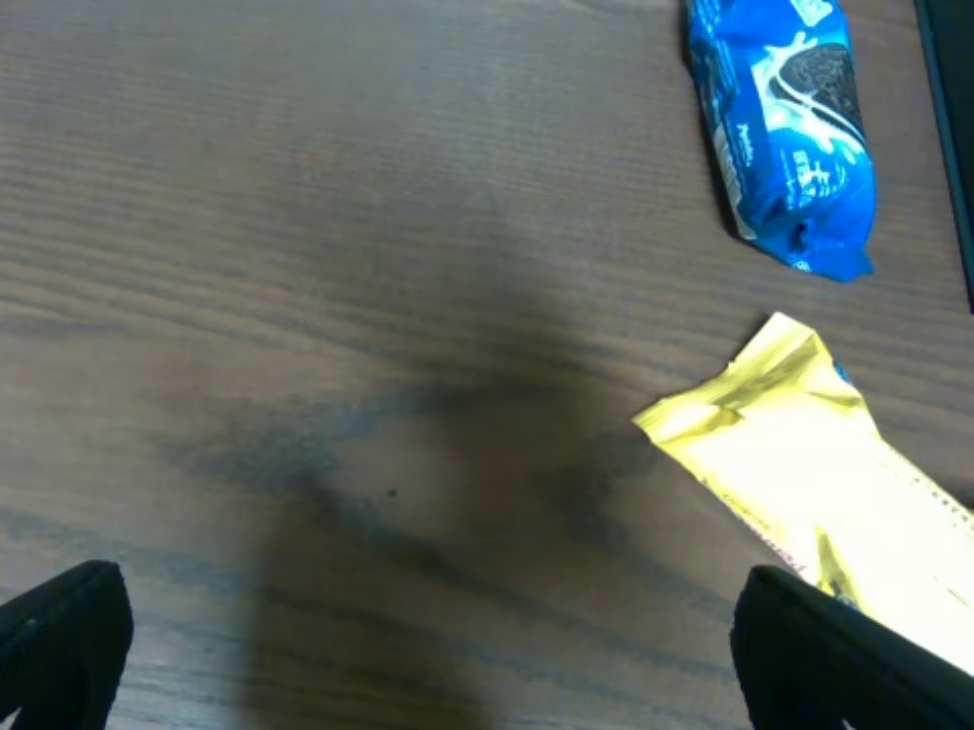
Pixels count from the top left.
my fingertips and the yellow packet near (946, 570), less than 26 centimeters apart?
yes
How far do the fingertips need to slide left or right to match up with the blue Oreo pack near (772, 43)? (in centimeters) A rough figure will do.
12 centimeters to the right
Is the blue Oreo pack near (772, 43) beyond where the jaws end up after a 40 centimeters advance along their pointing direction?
no
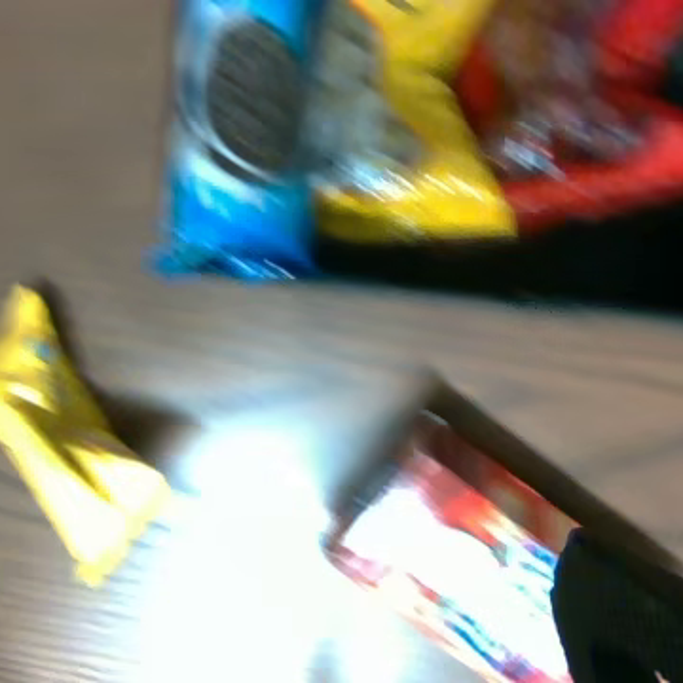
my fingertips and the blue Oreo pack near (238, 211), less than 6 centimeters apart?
no
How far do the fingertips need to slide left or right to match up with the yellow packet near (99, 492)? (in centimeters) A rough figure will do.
7 centimeters to the left
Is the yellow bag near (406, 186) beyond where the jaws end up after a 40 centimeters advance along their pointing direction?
no
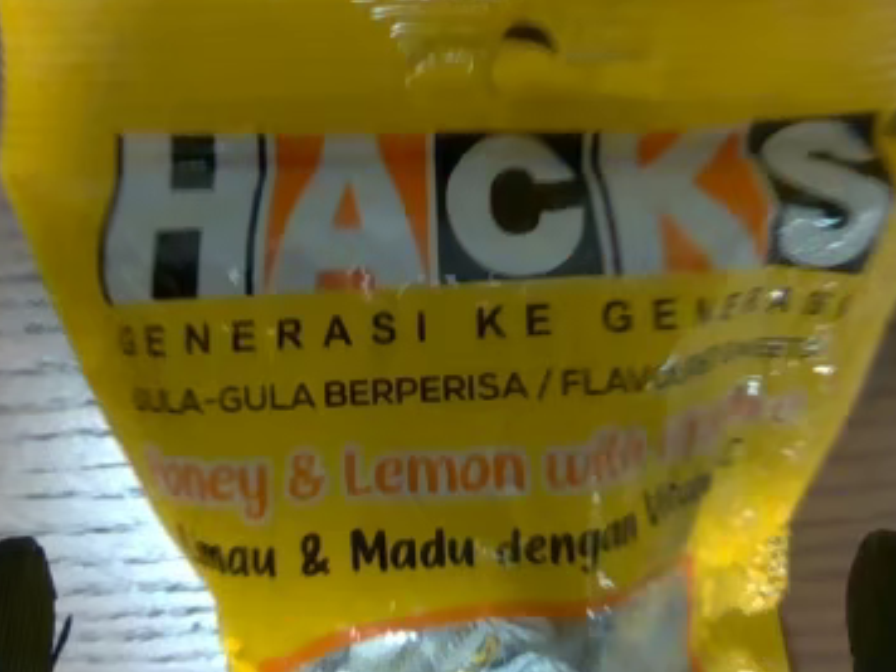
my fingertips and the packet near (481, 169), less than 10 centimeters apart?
yes
